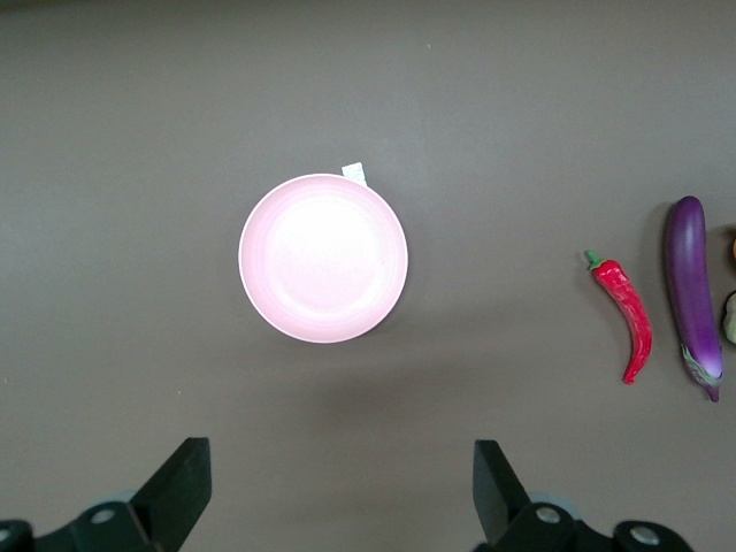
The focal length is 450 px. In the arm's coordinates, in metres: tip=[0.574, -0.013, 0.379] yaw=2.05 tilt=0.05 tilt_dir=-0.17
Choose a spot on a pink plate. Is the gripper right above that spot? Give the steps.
Pink plate: at (324, 258)
Going straight down, the gripper lands at: (372, 293)
Gap right in the image ≈ -0.057 m
Gap up in the image ≈ 0.043 m
Image right, in the arm's axes = (cos(yaw), sin(yaw)) = (cos(2.05), sin(2.05)) = (-0.461, 0.887)
Image up, in the arm's axes = (-sin(yaw), cos(yaw)) = (-0.887, -0.461)
Move = gap right × image right + gap up × image up = -0.057 × (-0.461, 0.887) + 0.043 × (-0.887, -0.461) = (-0.012, -0.070) m
New position = tip + move = (0.574, -0.013) + (-0.012, -0.070) = (0.562, -0.083) m
Length of the move = √((-0.012)² + (-0.070)²) = 0.071 m
Lined up (within 0.02 m)? 0.071 ≥ 0.02, so no
